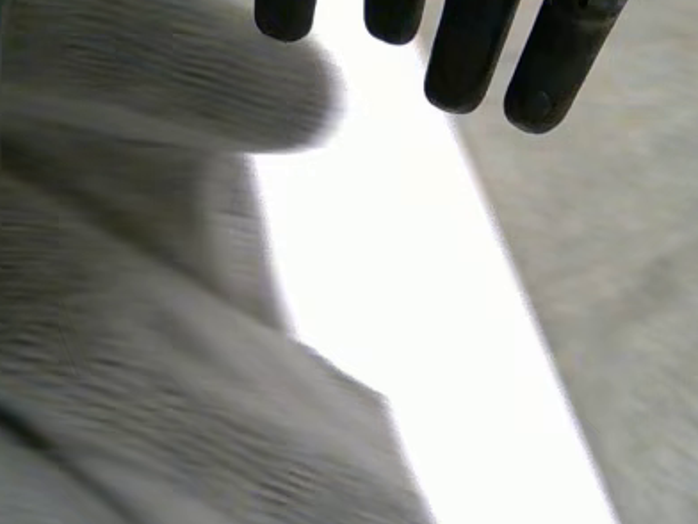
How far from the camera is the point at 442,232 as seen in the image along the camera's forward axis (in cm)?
56.1

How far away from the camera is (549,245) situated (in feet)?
2.178

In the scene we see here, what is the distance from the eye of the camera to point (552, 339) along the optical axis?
0.652 m

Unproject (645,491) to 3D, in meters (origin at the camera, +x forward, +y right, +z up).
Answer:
(0.599, 0.238, -0.184)

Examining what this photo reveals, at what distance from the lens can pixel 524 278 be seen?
672mm

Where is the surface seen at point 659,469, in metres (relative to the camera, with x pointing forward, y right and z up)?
(0.595, 0.248, -0.166)

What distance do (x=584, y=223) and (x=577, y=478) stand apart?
21.9 cm

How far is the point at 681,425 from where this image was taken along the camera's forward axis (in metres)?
0.592

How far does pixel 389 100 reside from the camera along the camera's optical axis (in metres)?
0.593

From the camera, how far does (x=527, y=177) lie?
0.682m

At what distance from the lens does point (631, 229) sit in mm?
629

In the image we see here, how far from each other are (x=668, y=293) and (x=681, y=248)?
1.51 inches

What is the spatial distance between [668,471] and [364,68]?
40.6cm

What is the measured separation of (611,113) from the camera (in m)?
0.649

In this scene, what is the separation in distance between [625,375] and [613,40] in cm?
30.0

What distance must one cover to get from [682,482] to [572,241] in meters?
0.212

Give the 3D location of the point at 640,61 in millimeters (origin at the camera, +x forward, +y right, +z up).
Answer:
(641, 258, 179)
